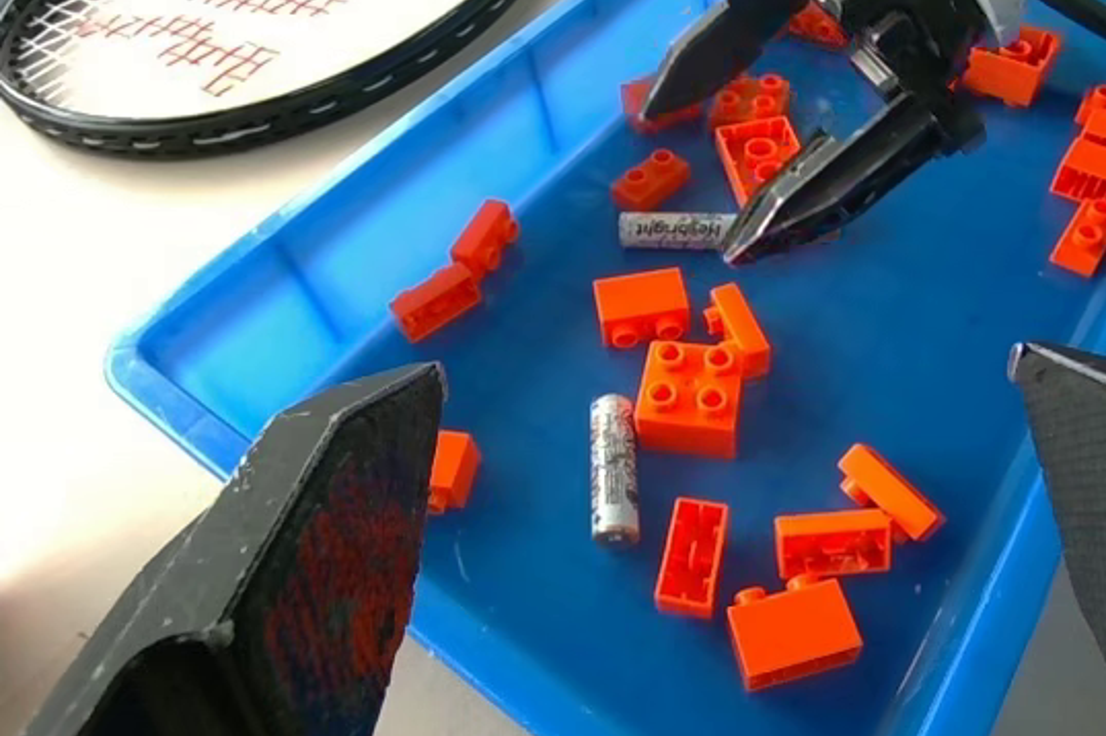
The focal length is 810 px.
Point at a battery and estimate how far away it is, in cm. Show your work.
Position in the image: (613, 488)
Edges: (614, 395), (614, 545)
Size in the image = 545 - 395 = 150 px
Physical size: about 4.3 cm
Depth = focal length * physical size / size in the image = 810 * 4.3 / 150 = 23.2 cm
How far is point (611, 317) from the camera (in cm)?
25.5
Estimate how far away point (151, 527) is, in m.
0.243
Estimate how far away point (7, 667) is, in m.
0.220
